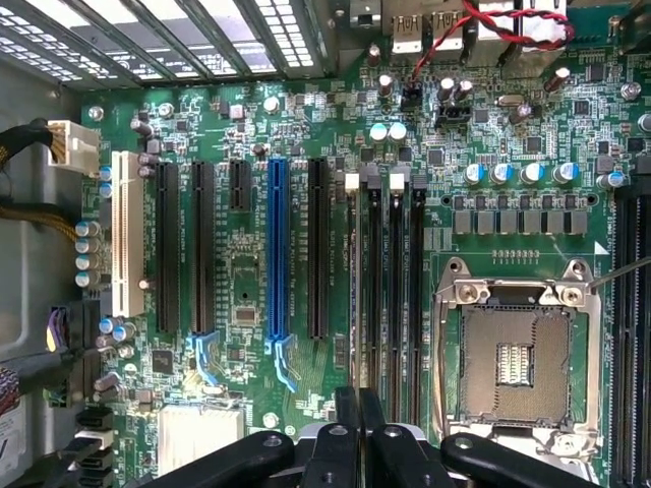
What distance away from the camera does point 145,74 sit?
0.670 feet

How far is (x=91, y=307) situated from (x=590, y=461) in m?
0.26

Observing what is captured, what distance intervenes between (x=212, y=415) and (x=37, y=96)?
0.19m

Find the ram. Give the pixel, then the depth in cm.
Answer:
(354, 295), 20.1 cm

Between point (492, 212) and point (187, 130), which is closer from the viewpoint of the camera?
point (492, 212)

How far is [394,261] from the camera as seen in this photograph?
0.653 feet

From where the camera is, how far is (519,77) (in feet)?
0.63

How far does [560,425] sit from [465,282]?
82 mm

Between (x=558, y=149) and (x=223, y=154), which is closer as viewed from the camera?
(x=558, y=149)

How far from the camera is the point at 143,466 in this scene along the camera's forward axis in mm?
223

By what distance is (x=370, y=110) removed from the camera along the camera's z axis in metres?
0.20

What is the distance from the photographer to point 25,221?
0.20 metres

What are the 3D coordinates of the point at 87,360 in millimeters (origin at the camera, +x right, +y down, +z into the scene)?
(-128, 60, 214)

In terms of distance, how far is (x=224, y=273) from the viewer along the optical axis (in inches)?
8.45

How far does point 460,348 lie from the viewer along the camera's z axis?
0.646 ft

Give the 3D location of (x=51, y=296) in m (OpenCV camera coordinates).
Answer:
(-0.146, 0.025, 0.212)

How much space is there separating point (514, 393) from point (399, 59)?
0.17 metres

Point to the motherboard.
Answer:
(244, 275)

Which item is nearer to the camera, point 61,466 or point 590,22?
point 590,22
